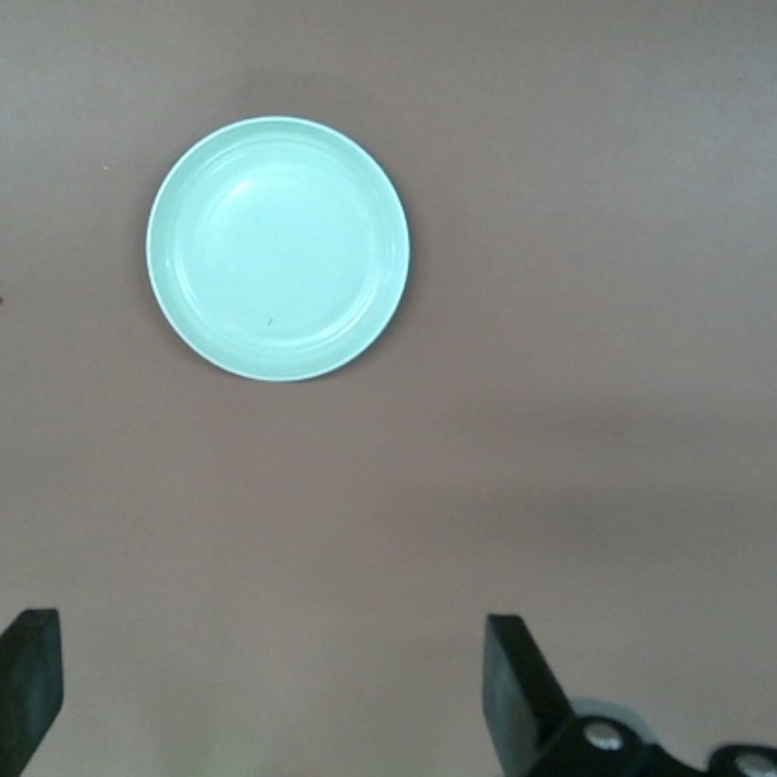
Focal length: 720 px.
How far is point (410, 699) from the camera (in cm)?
64.8
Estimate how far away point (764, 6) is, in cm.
53.1
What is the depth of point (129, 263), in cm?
57.4
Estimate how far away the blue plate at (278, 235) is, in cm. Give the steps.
True span ≈ 19.8 cm
Edge pixels: (278, 118), (278, 381)
Span in the image = 381 - 118 = 263 px
Distance from the camera = focal length × true span / span in the image = 720 × 19.8 / 263 = 54.2 cm
